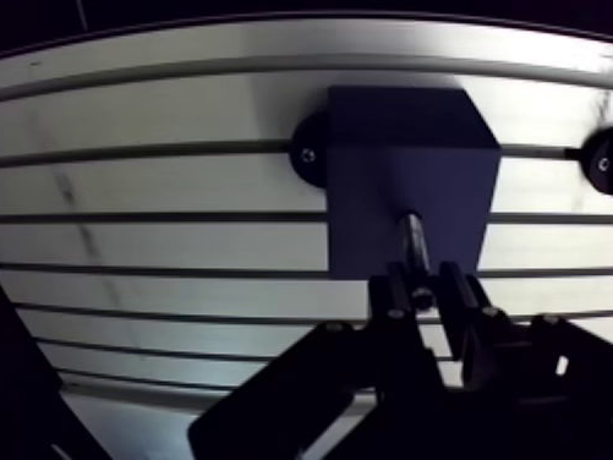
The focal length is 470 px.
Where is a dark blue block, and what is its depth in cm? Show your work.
Position in the image: (398, 147)
Edges: (326, 183), (496, 180)
Span in pixels = √((496 - 326)² + (183 - 180)²) = 170 px
Real span ≈ 7.4 cm
Depth = focal length · real span / span in pixels = 470 · 7.4 / 170 = 20.5 cm
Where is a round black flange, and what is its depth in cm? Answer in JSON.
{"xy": [307, 148], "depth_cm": 25.3}
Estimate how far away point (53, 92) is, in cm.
24.0
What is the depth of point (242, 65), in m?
0.24
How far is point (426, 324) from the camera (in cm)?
36.2
